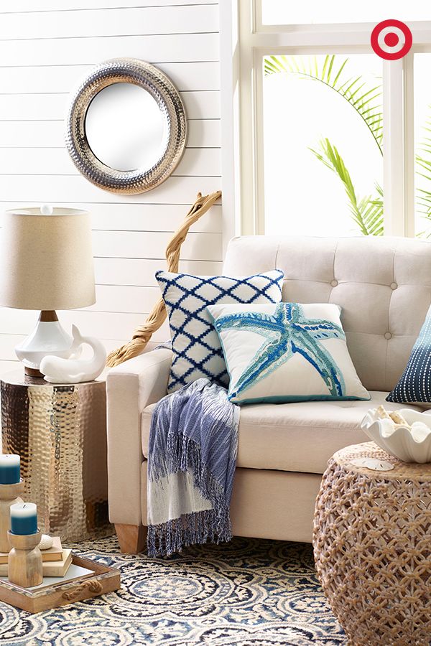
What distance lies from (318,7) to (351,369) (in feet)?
6.07

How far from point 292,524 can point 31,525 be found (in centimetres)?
88

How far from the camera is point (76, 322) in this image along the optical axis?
20.9 feet

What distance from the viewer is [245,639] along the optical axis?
366 cm

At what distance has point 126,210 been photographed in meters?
6.18

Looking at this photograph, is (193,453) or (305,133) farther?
(305,133)

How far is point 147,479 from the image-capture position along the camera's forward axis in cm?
453

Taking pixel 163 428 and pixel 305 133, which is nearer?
pixel 163 428

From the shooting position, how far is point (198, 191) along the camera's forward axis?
5997mm

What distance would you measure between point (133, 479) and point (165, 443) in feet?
0.71

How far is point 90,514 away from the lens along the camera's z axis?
16.3 feet

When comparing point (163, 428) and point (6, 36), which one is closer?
point (163, 428)

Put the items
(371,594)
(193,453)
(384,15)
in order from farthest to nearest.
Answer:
(384,15)
(193,453)
(371,594)

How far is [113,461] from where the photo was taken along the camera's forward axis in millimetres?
4653

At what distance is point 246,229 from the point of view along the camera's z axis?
20.2 feet

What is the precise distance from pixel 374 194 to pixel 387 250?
0.86m

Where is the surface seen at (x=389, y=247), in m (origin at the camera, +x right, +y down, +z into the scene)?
(0.61, -0.26, 5.16)

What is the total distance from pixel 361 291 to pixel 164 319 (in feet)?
3.47

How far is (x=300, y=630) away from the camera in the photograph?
12.2ft

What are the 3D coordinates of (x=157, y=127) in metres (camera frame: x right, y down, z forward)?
(-0.24, -0.80, 6.02)

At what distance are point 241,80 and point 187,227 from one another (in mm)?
682

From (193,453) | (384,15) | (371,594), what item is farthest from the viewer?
(384,15)

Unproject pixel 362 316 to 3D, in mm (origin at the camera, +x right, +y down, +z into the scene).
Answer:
(504, -21, 5082)
